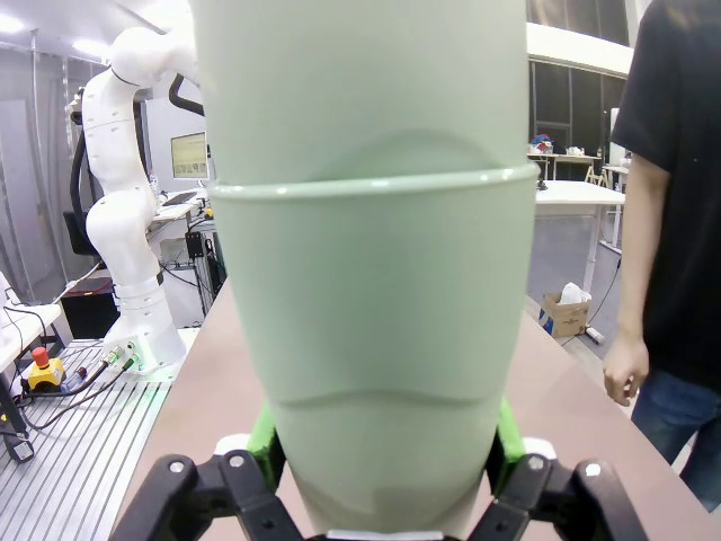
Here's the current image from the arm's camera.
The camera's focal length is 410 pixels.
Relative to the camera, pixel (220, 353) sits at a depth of 63.9 cm.
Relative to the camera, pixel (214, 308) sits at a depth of 80.9 cm.
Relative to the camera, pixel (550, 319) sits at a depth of 229.1 cm.
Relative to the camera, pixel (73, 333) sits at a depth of 203.7 cm.
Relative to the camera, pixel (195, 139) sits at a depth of 290.9 cm.
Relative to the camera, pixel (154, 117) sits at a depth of 315.9 cm.
